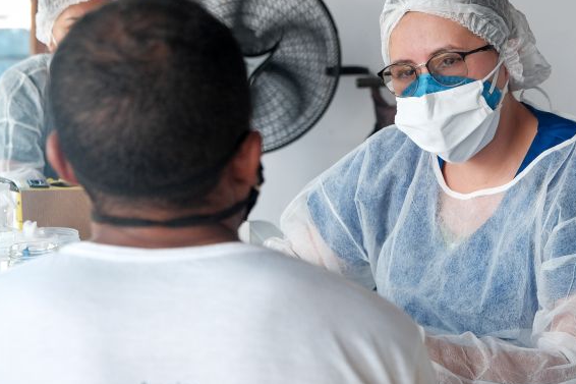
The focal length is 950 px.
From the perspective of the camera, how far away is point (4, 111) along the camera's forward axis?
2711mm

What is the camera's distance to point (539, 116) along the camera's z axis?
1.71m

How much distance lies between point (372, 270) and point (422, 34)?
471mm

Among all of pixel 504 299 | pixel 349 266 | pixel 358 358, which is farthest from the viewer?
pixel 349 266

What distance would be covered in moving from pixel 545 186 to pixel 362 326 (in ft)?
2.73

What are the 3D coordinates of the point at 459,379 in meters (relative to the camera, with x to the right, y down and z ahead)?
(0.25, 0.27, 1.37)

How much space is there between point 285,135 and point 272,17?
0.36 m

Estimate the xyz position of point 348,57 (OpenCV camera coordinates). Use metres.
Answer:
(0.21, -0.46, 3.25)

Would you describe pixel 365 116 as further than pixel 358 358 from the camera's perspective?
Yes

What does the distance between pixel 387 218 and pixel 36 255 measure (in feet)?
2.15

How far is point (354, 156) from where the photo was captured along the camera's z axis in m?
1.89

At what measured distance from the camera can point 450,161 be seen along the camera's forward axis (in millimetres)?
1726

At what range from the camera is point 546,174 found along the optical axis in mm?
1581

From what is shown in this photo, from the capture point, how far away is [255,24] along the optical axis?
2.85 meters

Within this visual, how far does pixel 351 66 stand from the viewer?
317 cm

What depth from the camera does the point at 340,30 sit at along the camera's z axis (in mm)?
3219

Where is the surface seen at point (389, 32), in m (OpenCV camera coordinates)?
(0.19, -0.30, 1.79)

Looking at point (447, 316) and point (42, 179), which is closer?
point (447, 316)

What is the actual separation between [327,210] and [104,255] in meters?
1.07

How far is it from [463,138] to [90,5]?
1267mm

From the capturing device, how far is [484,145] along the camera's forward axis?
169 centimetres

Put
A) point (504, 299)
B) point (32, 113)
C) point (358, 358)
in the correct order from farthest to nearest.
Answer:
point (32, 113), point (504, 299), point (358, 358)

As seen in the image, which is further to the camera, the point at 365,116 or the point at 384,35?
the point at 365,116
